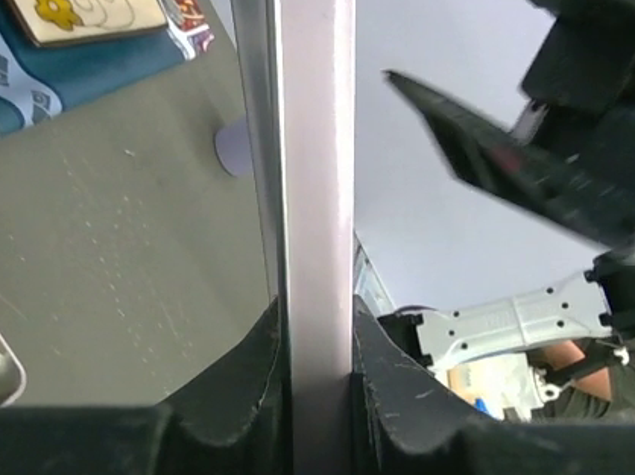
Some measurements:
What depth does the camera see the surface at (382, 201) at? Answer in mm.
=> 960 mm
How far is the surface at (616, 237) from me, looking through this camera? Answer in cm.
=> 23.1 cm
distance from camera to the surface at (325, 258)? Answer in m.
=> 0.088 m
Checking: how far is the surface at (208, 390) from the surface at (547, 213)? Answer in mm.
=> 204 mm
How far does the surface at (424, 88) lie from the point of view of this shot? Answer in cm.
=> 24.7 cm
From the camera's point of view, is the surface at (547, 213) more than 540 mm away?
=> No
